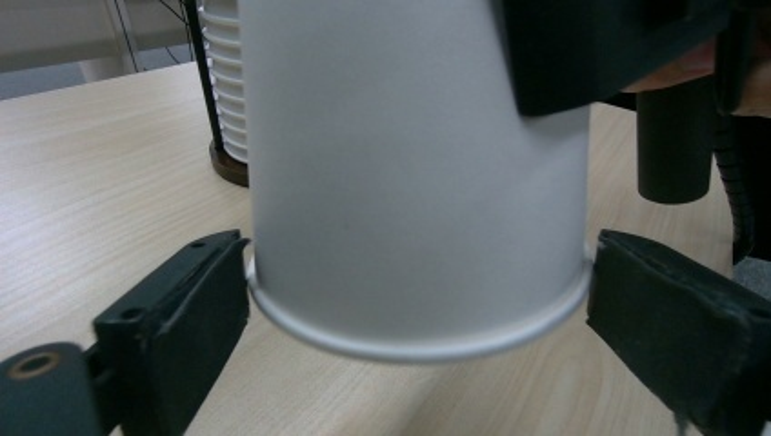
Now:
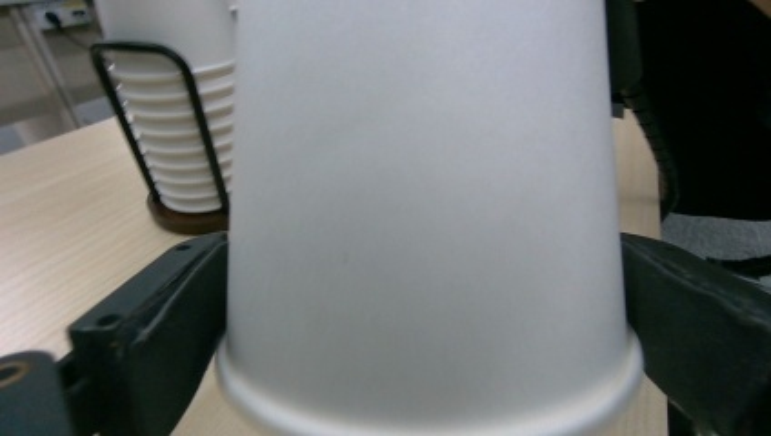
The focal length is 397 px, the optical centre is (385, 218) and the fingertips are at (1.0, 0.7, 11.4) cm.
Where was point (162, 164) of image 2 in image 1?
[232, 112]
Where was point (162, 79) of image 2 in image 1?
[236, 25]
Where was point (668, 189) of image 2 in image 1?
[740, 233]
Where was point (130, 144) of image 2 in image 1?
[204, 89]
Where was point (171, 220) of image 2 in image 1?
[231, 169]
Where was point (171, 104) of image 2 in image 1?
[238, 53]
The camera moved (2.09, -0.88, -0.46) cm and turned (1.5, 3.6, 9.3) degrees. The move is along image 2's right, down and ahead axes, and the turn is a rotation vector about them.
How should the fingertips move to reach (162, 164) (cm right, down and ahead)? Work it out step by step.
Match in image 1: (232, 112)
Lens distortion: small
With the camera's turn undone = (232, 112) rotated by (-1.5, -3.6, -9.3) degrees = (189, 149)
Parallax in x = 189 - 162 = 27 px
Pixels from centre = 189 - 385 = -196 px
Depth = (focal length * move right - pixels from centre * move ahead) / parallax = (397 * 2.09 - (-196) * (-0.46)) / 27 = (829.73 - 90.16) / 27 = 739.57 / 27 = 27.4 cm
Right of the camera ~ -15.6 cm
Down from the camera ~ -3.8 cm
Offset = (right, down, depth) - fingertips = (-15.6, -3.8, 27.4) - (1.0, 0.7, 11.4) = (-16.6, -4.5, 16.0) cm
Between the fingers? no
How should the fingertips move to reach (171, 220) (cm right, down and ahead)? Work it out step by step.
Match in image 1: (231, 169)
Lens distortion: small
With the camera's turn undone = (231, 169) rotated by (-1.5, -3.6, -9.3) degrees = (197, 206)
Parallax in x = 197 - 171 = 26 px
Pixels from centre = 197 - 385 = -188 px
Depth = (focal length * move right - pixels from centre * move ahead) / parallax = (397 * 2.09 - (-188) * (-0.46)) / 26 = (829.73 - 86.48) / 26 = 743.25 / 26 = 28.6 cm
Right of the camera ~ -15.6 cm
Down from the camera ~ 0.2 cm
Offset = (right, down, depth) - fingertips = (-15.6, 0.2, 28.6) - (1.0, 0.7, 11.4) = (-16.6, -0.5, 17.2) cm
Between the fingers? no
